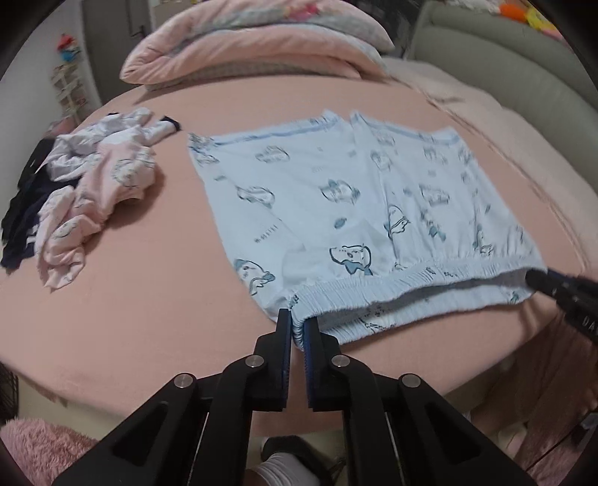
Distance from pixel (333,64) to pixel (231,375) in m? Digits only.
0.775
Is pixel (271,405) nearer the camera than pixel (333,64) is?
Yes
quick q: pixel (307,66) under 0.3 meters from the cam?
No
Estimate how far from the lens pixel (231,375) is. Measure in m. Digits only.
0.063
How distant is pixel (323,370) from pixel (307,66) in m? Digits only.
0.772
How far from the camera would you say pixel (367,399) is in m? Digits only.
0.053
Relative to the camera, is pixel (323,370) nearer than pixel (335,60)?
Yes
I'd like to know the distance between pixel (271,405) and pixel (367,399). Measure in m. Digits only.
0.029
